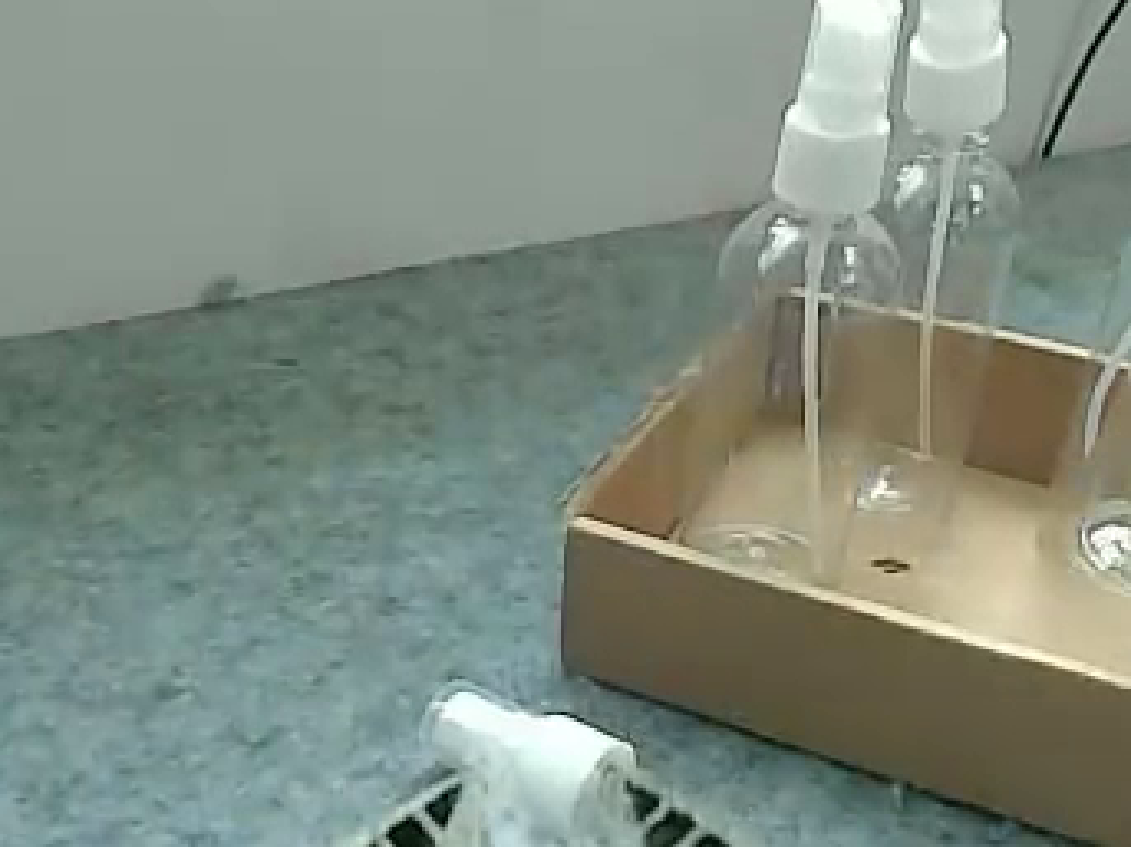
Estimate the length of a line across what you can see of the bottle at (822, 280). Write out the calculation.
True span ≈ 4.0 cm
Endpoints: (719, 259), (894, 295)
Span in pixels = √((894 - 719)² + (295 - 259)²) = 179 px
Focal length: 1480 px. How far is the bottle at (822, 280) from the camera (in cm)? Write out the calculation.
Distance from the camera = focal length · true span / span in pixels = 1480 · 4.0 / 179 = 33.1 cm
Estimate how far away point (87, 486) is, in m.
0.395
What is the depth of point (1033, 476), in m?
0.426
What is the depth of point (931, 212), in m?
0.364
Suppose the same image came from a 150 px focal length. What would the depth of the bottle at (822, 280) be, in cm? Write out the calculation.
Distance from the camera = focal length · true span / span in pixels = 150 · 4.0 / 179 = 3.4 cm
